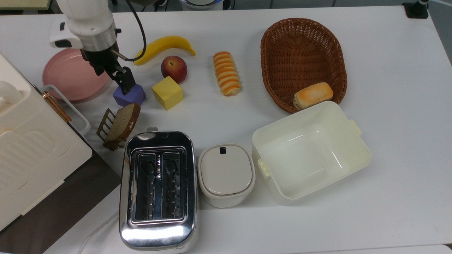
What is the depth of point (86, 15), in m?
0.56
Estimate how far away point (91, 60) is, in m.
0.68
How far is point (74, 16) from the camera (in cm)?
55.6
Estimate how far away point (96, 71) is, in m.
0.80
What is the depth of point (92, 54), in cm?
65.8
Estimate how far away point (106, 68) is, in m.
0.72
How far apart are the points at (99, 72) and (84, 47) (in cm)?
18.9
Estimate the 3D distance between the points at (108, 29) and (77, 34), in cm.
5.8
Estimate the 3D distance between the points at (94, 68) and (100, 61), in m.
0.12
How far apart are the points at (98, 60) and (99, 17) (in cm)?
12.1
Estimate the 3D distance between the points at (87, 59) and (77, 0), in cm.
17.8
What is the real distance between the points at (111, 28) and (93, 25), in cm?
4.3
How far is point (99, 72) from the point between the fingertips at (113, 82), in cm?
4.5
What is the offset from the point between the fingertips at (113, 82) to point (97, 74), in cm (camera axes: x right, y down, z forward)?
-4.0, -2.1, 0.0
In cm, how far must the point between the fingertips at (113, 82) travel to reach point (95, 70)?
5.1
